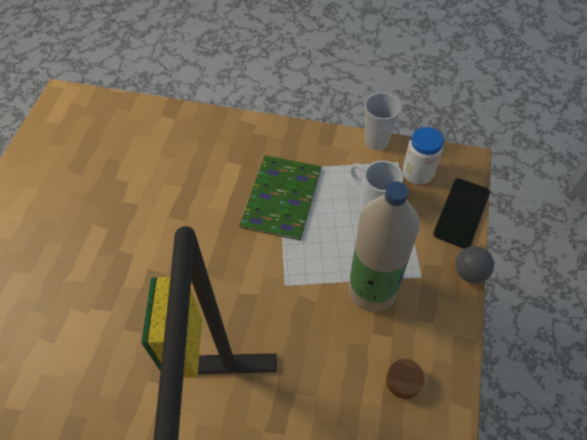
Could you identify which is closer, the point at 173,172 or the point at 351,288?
the point at 351,288

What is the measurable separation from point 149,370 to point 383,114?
26.70 inches

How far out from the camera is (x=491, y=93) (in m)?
2.521

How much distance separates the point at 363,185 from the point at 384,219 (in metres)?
0.301

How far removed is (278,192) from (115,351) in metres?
0.425

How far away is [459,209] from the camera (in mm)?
1105

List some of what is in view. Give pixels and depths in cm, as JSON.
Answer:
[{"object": "ball", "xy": [474, 265], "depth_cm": 98.0}, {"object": "book", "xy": [281, 198], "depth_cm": 112.1}]

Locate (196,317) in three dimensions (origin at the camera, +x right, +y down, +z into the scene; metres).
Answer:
(-0.108, 0.109, 0.629)

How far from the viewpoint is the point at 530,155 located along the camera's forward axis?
233.4cm

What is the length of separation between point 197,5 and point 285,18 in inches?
18.21

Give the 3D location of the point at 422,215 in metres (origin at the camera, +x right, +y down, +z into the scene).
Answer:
(0.252, -0.008, 1.107)

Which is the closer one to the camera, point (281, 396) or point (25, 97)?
point (281, 396)

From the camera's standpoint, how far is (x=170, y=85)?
2.571 m

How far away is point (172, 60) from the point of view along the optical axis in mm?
2657

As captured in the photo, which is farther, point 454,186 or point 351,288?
point 454,186

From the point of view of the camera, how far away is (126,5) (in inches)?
113.38

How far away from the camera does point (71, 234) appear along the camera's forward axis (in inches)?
43.09

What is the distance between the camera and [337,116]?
2459 mm
